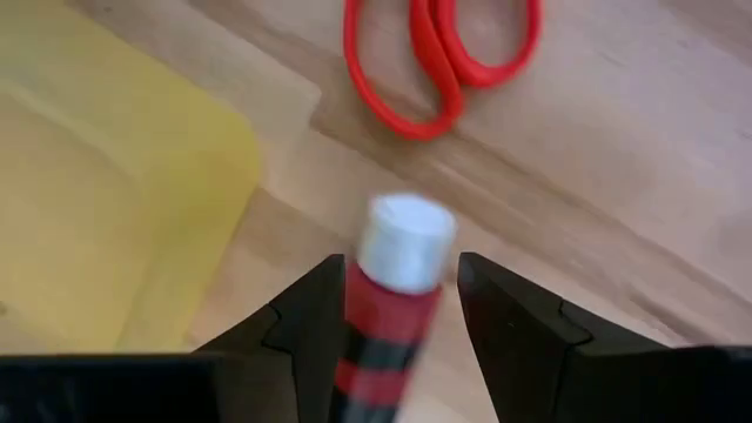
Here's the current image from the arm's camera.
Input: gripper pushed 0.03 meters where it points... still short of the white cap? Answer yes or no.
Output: no
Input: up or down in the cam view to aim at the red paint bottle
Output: down
